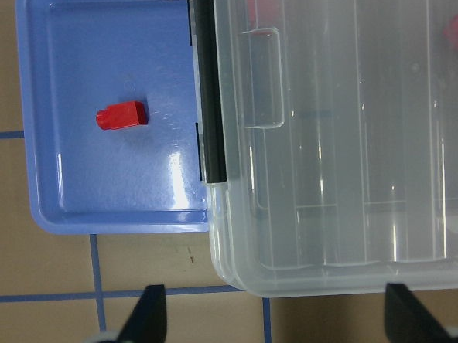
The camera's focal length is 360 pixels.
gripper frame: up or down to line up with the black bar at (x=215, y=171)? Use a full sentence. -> For pointing at the black bar at (x=215, y=171), the required vertical shift in the gripper's own frame is up.
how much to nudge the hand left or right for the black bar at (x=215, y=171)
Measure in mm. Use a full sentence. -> The off-center distance of the black bar at (x=215, y=171) from the gripper centerline is 42mm left.
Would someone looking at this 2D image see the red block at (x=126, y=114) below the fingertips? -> No.
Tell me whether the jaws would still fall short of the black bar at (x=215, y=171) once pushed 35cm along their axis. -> no
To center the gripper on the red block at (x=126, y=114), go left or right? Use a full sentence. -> Measured against the claw, the red block at (x=126, y=114) lies left.
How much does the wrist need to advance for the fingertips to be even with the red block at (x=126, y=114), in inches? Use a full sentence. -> The red block at (x=126, y=114) lies ahead of the gripper tips, along the gripper axis, by 12.1in.
